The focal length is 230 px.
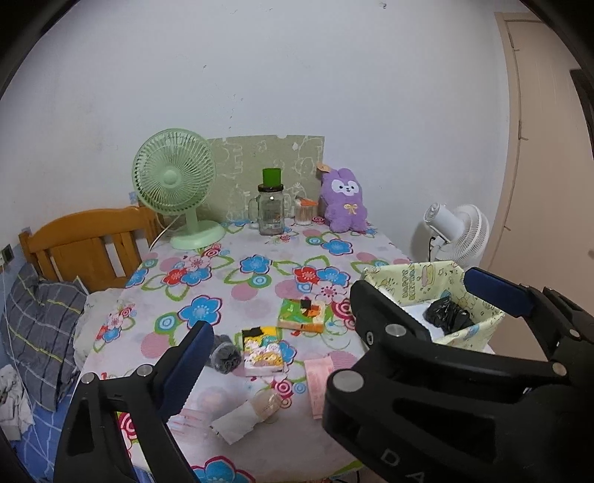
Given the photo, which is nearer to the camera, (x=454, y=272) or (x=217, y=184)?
(x=454, y=272)

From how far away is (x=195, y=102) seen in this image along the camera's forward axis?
1.754 ft

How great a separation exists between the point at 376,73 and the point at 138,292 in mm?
976

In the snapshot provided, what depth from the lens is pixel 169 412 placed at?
0.062 m

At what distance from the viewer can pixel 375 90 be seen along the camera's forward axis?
60.7 centimetres

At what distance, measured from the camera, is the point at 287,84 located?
0.565 metres

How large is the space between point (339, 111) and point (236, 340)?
0.730 meters

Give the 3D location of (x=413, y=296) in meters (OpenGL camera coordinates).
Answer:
(0.204, -0.065, -0.367)

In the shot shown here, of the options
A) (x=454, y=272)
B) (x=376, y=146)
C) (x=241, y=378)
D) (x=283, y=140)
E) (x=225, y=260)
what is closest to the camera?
(x=241, y=378)

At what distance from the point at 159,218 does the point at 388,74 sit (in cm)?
96.9

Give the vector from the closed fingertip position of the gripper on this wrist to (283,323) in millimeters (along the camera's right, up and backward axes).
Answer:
(-25, -64, -218)

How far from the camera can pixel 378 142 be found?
713 mm

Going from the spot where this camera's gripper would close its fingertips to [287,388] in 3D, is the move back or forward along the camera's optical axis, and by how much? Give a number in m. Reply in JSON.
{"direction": "forward", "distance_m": 0.135}

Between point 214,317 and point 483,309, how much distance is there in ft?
1.496

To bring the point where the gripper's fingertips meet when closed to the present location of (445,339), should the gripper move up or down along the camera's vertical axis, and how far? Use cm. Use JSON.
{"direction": "down", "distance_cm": 5.4}

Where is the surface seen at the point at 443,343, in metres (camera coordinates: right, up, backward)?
(0.159, -0.092, -0.205)

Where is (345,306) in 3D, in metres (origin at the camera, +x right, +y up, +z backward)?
(0.084, -0.085, -0.406)

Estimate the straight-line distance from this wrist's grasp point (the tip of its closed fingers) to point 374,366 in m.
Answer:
0.076

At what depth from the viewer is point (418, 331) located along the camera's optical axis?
0.066 meters

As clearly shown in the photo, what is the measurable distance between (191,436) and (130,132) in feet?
2.746

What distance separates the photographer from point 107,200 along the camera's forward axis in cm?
60.1

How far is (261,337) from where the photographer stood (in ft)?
1.017

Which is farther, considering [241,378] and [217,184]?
[217,184]

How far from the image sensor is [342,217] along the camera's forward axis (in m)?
0.671

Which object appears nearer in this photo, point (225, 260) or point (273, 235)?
point (225, 260)

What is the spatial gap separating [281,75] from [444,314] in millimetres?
768

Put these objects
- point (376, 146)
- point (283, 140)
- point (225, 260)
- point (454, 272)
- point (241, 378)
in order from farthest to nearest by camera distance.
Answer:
point (376, 146) → point (283, 140) → point (225, 260) → point (454, 272) → point (241, 378)
